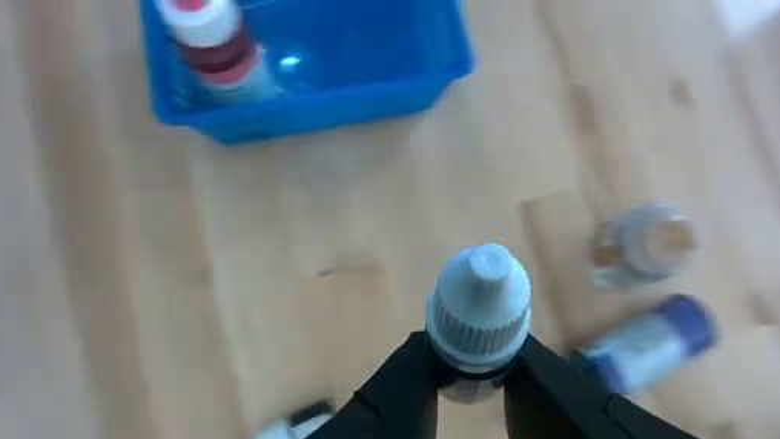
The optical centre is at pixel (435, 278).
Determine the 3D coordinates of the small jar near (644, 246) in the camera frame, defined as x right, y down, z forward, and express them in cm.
10.3, -1.4, 24.0

